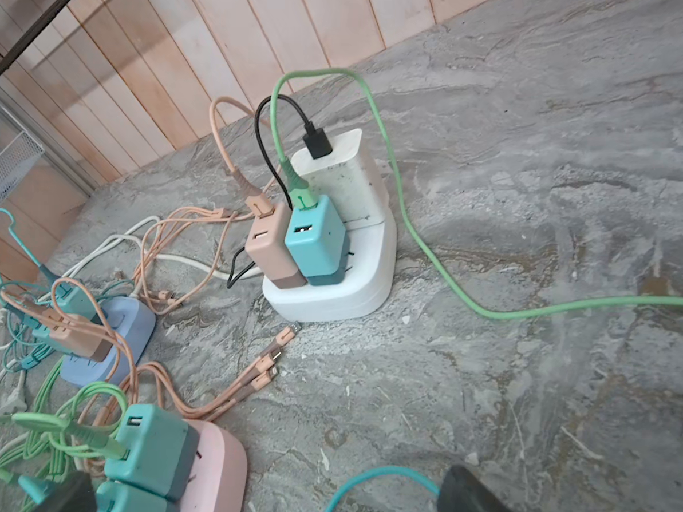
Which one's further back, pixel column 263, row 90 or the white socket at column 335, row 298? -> pixel column 263, row 90
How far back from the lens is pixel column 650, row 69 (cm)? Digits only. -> 32
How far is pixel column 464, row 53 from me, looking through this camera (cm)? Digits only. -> 43
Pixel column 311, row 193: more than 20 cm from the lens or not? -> yes
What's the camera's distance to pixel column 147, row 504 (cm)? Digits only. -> 19
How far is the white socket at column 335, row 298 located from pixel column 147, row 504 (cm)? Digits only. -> 16
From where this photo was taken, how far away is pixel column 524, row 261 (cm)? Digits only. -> 26
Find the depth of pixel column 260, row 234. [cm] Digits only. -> 26
